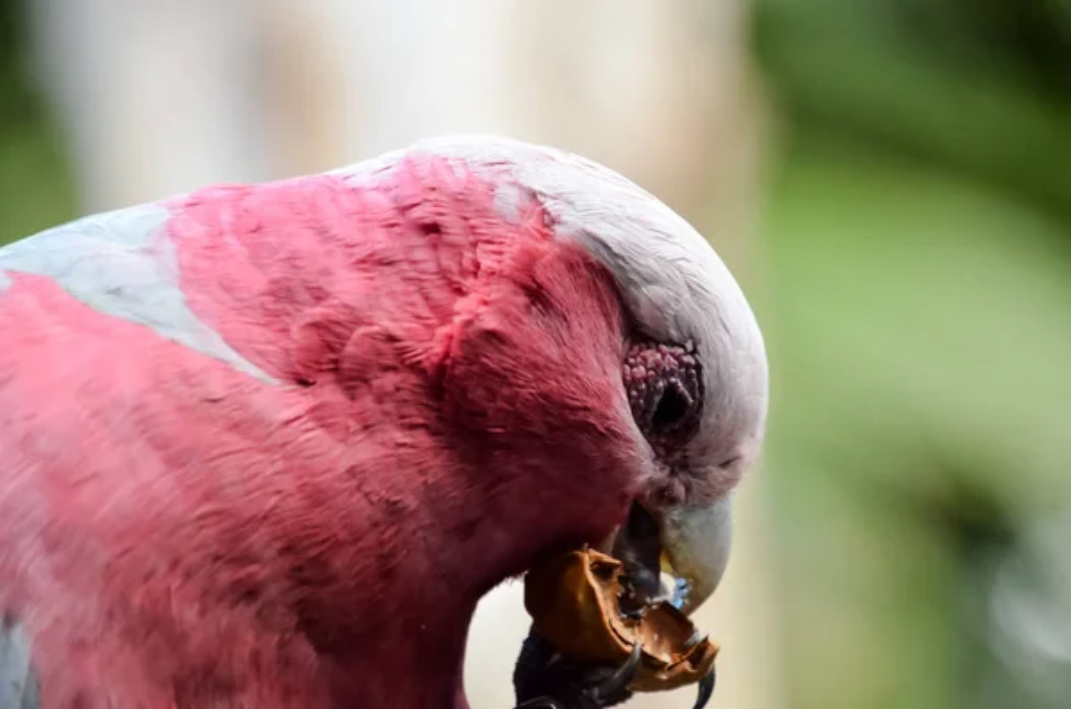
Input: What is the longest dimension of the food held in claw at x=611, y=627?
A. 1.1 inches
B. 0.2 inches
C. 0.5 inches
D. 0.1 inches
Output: A.
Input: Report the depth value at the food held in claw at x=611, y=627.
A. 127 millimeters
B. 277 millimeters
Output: B.
